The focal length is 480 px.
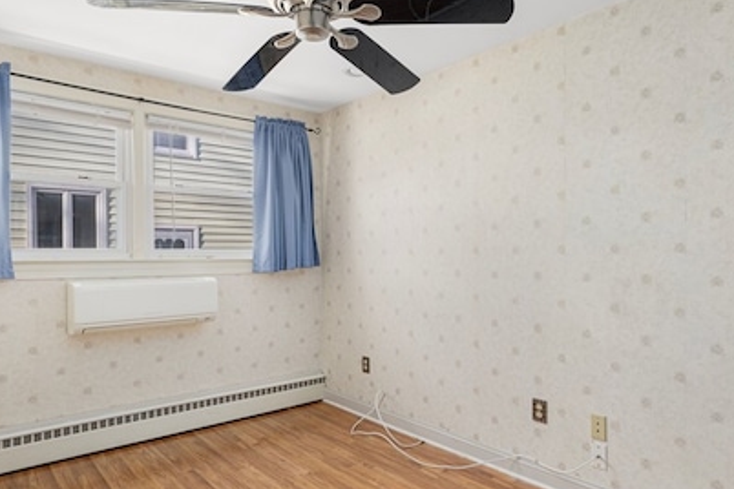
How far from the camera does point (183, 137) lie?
11.2 feet

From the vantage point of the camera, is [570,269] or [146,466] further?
[146,466]

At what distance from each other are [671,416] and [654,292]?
520mm

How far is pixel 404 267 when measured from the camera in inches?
127

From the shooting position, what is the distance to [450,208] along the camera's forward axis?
2914 millimetres

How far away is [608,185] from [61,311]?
3016mm

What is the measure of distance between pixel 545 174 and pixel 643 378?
107cm

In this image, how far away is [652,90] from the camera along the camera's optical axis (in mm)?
2023

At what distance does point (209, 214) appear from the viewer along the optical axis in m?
3.54

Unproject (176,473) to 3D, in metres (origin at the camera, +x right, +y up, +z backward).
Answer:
(-1.02, -1.25, -2.64)

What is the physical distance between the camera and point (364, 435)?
3126 mm

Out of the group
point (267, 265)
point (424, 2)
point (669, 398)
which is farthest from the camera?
point (267, 265)

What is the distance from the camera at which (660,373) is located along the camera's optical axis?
1.95 m

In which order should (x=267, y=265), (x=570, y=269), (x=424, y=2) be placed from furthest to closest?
(x=267, y=265) > (x=570, y=269) > (x=424, y=2)

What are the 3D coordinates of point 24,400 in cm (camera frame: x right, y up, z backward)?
(-187, -87, -274)

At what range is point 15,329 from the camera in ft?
9.02

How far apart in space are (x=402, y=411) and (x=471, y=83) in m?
2.12

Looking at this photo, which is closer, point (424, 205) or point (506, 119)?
point (506, 119)

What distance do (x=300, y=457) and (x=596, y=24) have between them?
9.02 ft

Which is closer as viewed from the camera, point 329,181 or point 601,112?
point 601,112

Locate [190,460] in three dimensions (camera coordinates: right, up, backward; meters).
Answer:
(-1.00, -1.25, -2.80)

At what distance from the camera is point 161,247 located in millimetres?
3313

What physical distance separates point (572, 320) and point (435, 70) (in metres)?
1.70
